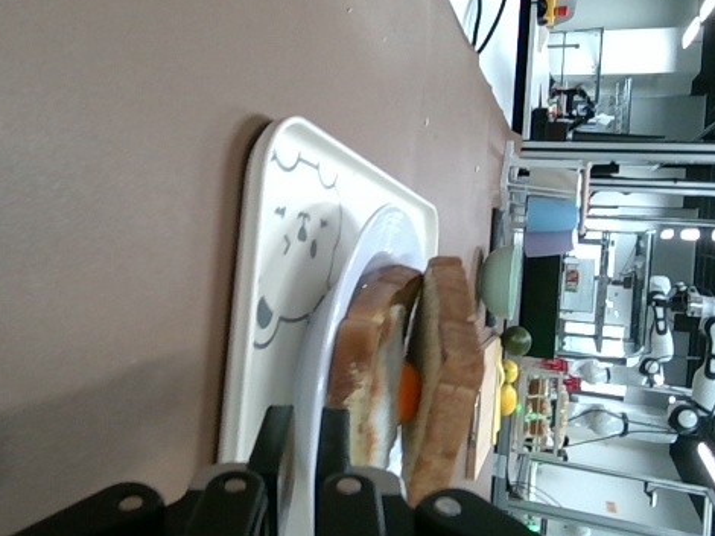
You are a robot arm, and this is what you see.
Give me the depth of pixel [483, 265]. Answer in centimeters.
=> It's roughly 106.0 centimeters from the lens.
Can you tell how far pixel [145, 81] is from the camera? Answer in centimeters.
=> The camera is 19.6 centimeters from pixel [145, 81].
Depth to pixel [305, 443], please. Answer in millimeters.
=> The camera is 265 millimeters from pixel [305, 443].
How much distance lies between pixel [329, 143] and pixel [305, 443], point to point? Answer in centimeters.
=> Best guess: 15.6 centimeters.
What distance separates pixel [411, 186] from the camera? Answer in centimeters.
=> Around 54.7 centimeters.
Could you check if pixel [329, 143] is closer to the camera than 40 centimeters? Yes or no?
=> Yes.
